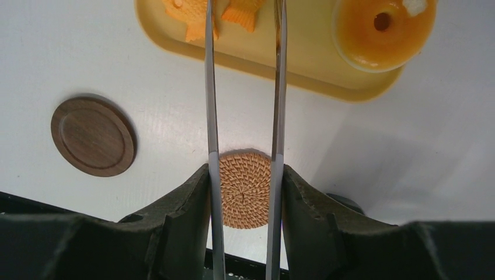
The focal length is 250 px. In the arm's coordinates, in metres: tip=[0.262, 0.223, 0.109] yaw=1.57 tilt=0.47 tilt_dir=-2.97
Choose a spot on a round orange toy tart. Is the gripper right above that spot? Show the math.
Round orange toy tart: at (382, 28)
Going straight down, the gripper lands at: (256, 113)
Gap right in the image ≈ 0.091 m
Gap up in the image ≈ 0.076 m
Image right, in the arm's axes = (cos(yaw), sin(yaw)) = (cos(1.57), sin(1.57)) = (0.001, 1.000)
Image up, in the arm's axes = (-sin(yaw), cos(yaw)) = (-1.000, 0.001)
Move = gap right × image right + gap up × image up = 0.091 × (0.001, 1.000) + 0.076 × (-1.000, 0.001) = (-0.076, 0.091) m
Target = tip + move = (0.262, 0.223) + (-0.076, 0.091) = (0.186, 0.314) m
Distance to move = √((-0.076)² + 0.091²) = 0.119 m
Lined up (within 0.02 m)? 0.119 ≥ 0.02, so no
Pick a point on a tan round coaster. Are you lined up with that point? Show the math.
Tan round coaster: at (244, 167)
Going straight down, the gripper lands at: (256, 113)
Gap right in the image ≈ -0.011 m
Gap up in the image ≈ -0.057 m
Image right, in the arm's axes = (cos(yaw), sin(yaw)) = (cos(1.57), sin(1.57)) = (0.001, 1.000)
Image up, in the arm's axes = (-sin(yaw), cos(yaw)) = (-1.000, 0.001)
Move = gap right × image right + gap up × image up = -0.011 × (0.001, 1.000) + (-0.057) × (-1.000, 0.001) = (0.057, -0.011) m
Target = tip + move = (0.262, 0.223) + (0.057, -0.011) = (0.319, 0.212) m
Distance to move = √(0.057² + (-0.011)²) = 0.058 m
Lined up (within 0.02 m)? 0.058 ≥ 0.02, so no
